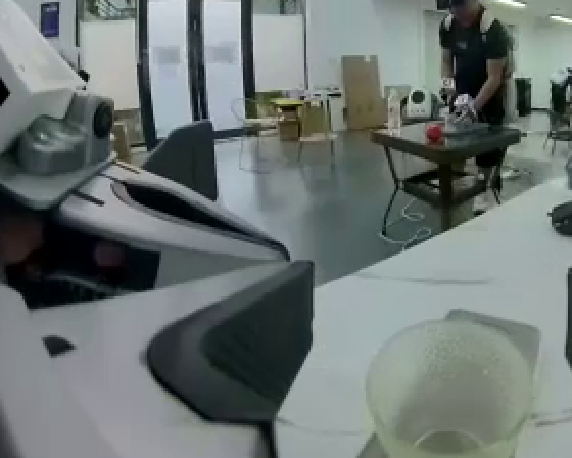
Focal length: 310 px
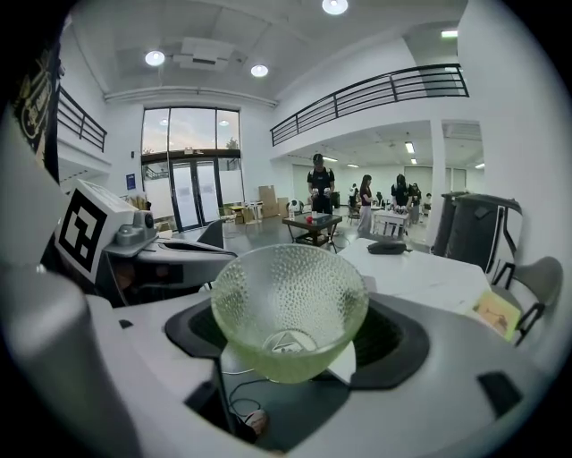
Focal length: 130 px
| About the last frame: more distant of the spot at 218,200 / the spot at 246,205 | the spot at 218,200 |
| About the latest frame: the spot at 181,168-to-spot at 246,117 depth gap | 0.74 metres |
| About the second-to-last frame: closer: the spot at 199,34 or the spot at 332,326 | the spot at 332,326 |
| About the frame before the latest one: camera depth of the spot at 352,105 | 4.92 metres |
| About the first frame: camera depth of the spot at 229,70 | 4.72 metres |
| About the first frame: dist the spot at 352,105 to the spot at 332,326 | 5.15 metres |
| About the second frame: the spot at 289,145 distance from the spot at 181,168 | 3.83 metres |
